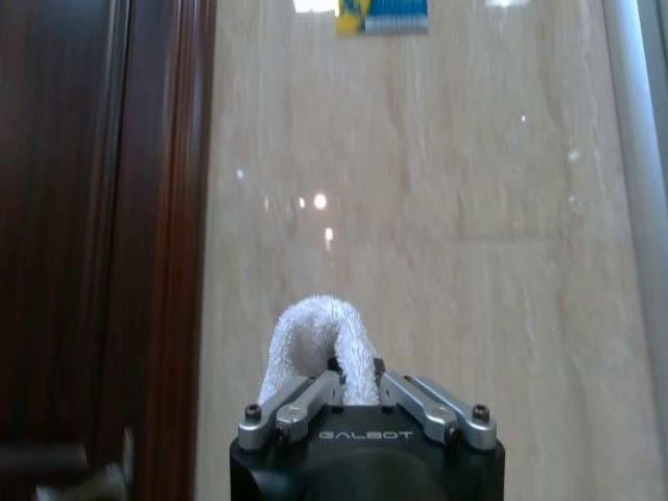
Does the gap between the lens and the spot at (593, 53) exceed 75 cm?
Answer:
no
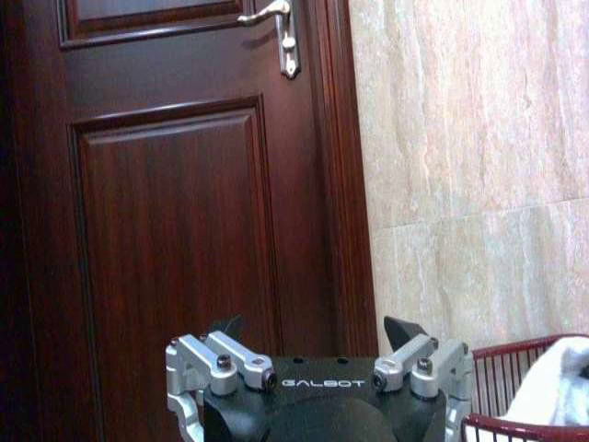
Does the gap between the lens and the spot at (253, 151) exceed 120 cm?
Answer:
no
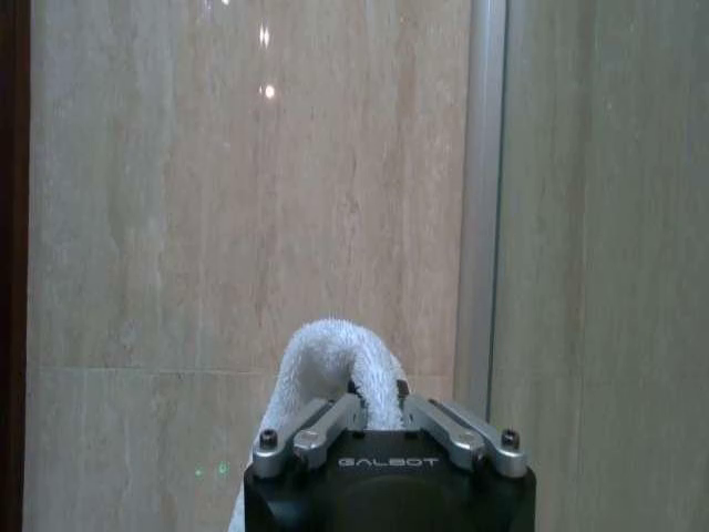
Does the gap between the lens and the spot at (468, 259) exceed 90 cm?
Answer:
no
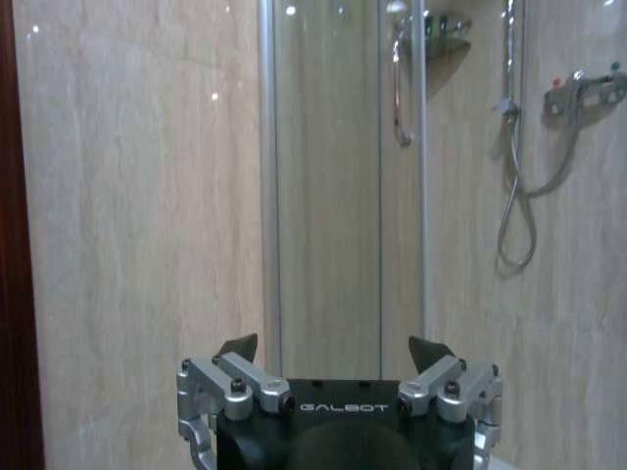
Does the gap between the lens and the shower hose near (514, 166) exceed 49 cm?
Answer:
yes
